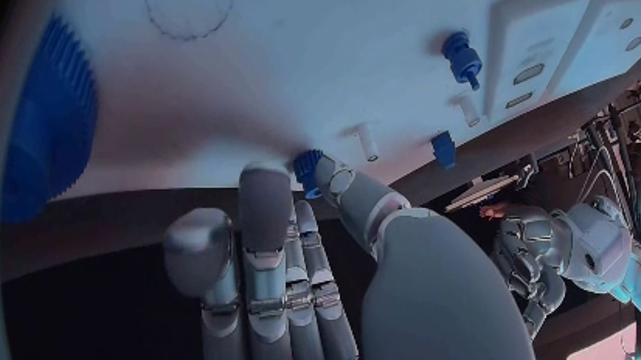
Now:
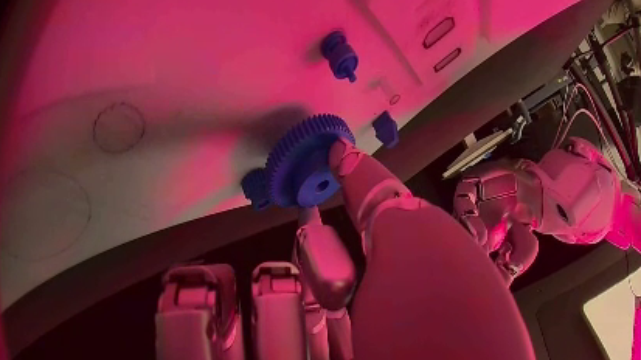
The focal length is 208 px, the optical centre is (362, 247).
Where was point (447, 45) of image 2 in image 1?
[526, 87]
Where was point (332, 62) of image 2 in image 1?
[456, 63]
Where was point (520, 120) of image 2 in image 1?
[527, 169]
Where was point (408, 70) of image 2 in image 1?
[485, 98]
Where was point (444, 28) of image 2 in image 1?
[534, 72]
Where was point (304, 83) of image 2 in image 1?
[412, 70]
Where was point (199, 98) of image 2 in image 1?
[315, 18]
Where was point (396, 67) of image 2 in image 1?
[479, 92]
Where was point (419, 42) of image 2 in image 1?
[513, 76]
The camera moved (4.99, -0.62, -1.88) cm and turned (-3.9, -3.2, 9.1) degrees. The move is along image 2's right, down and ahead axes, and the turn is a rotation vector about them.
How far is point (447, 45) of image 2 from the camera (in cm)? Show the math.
Same point in image 1: (526, 87)
Lens distortion: too large to triangulate
Depth ≈ 11.3 cm
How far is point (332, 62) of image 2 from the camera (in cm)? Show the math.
Same point in image 1: (456, 63)
Lens distortion: too large to triangulate
Depth ≈ 8.5 cm
